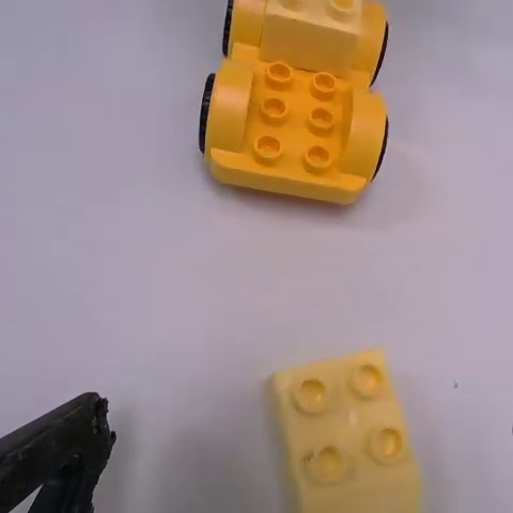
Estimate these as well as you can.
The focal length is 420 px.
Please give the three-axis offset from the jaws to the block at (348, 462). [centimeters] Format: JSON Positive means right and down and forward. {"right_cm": 0.9, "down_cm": 1.8, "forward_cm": 0.2}
